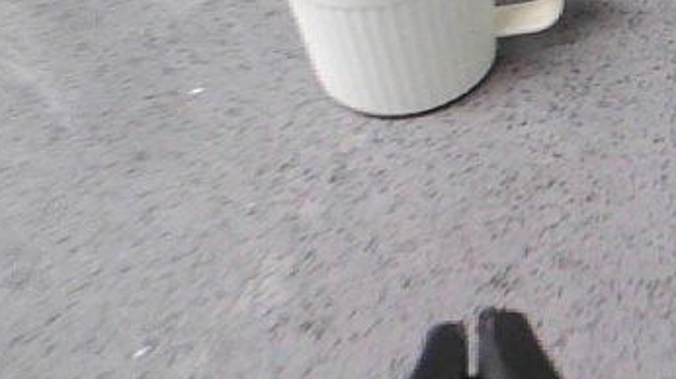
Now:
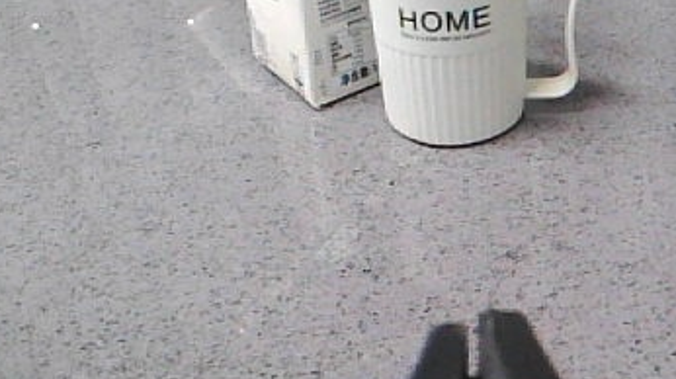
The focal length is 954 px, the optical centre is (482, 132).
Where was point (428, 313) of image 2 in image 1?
out of view
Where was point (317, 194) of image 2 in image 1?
[236, 206]
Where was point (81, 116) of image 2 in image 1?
out of view
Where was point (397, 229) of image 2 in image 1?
[344, 253]
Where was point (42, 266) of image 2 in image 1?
out of view
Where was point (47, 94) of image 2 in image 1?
out of view
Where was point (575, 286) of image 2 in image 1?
[589, 326]
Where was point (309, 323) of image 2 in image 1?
out of view
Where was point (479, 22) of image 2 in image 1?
out of view
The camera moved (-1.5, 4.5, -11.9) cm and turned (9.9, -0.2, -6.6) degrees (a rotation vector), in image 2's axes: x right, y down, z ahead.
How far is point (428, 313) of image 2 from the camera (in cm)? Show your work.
Same point in image 1: out of view, so can't triangulate
Depth by eye: about 37.7 cm
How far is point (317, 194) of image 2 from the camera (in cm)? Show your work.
Same point in image 1: (236, 206)
Lens distortion: small
With the camera's turn undone = (236, 206) rotated by (-9.9, 0.2, 6.6) degrees = (216, 345)
Shift in y = 345 - 194 = 151 px
Pixels from centre = 345 - 132 = 213 px
Depth = (focal length * move down - pixels from centre * move ahead) / shift = (954 * 4.5 - 213 * (-11.9)) / 151 = (4293 - (-2534.7)) / 151 = 6827.7 / 151 = 45.2 cm
